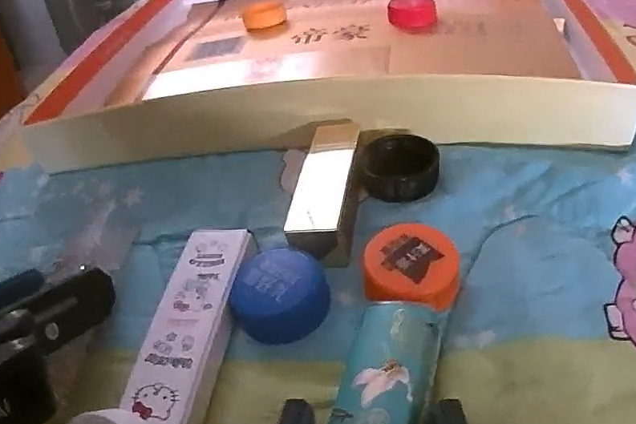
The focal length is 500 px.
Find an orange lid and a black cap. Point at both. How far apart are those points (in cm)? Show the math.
Orange lid: pixel (410, 263), depth ≈ 14.6 cm
Black cap: pixel (401, 165), depth ≈ 18.0 cm
Gap in the image plane ≈ 3.8 cm
Depth gap = 18.0 - 14.6 = 3.4 cm
Total distance = sqrt(gap in the image plane^2 + depth gap^2) = sqrt(3.8^2 + 3.4^2) = 5.1 cm
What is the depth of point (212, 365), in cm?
13.9
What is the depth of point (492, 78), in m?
0.172
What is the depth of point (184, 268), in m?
0.158
